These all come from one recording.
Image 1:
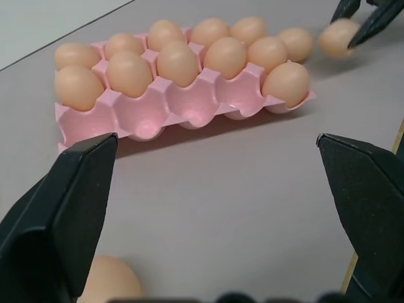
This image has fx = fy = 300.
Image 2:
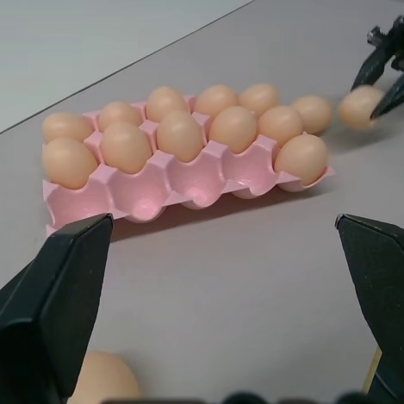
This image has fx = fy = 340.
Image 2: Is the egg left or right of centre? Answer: left
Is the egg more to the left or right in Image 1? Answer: left
